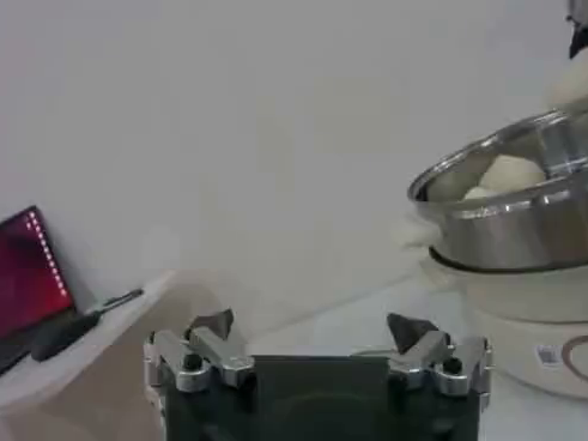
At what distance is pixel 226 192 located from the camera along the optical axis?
77.6cm

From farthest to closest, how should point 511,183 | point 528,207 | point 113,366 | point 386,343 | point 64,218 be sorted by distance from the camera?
point 113,366, point 64,218, point 386,343, point 511,183, point 528,207

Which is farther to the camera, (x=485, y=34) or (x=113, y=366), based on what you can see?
(x=113, y=366)

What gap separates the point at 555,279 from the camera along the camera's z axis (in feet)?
1.04

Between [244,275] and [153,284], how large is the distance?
0.18 meters

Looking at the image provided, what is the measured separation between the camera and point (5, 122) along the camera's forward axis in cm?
80.2

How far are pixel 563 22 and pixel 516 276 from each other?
505mm

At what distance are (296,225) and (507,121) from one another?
1.352 ft

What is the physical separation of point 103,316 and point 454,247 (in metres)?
0.59

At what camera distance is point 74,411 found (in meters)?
0.95

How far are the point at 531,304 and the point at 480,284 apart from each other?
4.4 centimetres

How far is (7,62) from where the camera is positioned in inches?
30.38

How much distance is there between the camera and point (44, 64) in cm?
76.2

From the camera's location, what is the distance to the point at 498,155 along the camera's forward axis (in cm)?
52.8

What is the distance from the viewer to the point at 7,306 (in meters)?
0.85

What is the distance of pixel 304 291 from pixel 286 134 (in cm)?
31.5

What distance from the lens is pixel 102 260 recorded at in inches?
33.34

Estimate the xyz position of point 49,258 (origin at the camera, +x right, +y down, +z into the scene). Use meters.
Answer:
(-0.520, 0.080, 0.832)

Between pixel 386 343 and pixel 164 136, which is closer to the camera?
pixel 386 343

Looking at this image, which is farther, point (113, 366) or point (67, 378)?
point (113, 366)

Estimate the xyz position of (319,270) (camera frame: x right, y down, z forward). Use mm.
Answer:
(50, 99, 791)

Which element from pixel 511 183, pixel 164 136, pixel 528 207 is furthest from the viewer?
pixel 164 136

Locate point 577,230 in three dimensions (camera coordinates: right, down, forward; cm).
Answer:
(21.0, 0.8, 29.1)
